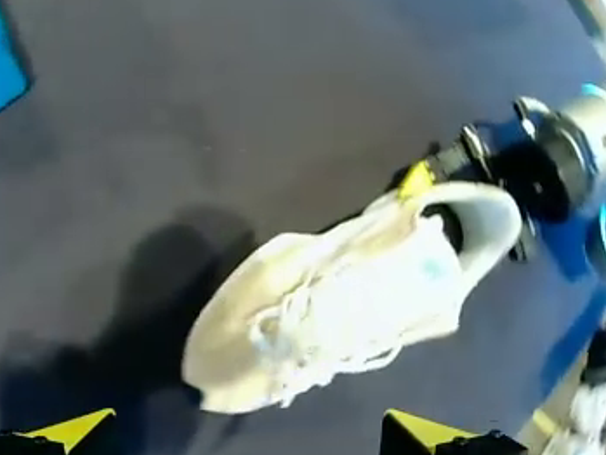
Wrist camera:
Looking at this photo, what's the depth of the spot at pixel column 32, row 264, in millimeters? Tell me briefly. The spot at pixel column 32, row 264 appears at a camera distance of 243 millimeters.
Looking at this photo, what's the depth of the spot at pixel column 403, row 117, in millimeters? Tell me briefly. The spot at pixel column 403, row 117 appears at a camera distance of 366 millimeters.
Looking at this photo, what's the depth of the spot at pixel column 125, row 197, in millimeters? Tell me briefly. The spot at pixel column 125, row 197 appears at a camera distance of 275 millimeters.
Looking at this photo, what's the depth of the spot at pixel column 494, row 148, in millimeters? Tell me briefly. The spot at pixel column 494, row 148 appears at a camera distance of 410 millimeters.
